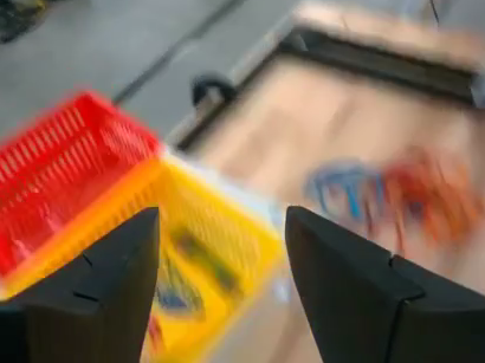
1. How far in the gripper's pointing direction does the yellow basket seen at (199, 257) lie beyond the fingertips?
In the gripper's forward direction, the gap from the tips to the yellow basket seen at (199, 257) measures 133 millimeters.
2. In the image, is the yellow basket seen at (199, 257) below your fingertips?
Yes.
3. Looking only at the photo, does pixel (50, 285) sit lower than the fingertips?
Yes.
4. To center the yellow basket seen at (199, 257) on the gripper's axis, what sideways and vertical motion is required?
Aligning the claw with the yellow basket seen at (199, 257) in the end effector's frame takes 4 millimeters to the left and 106 millimeters down.
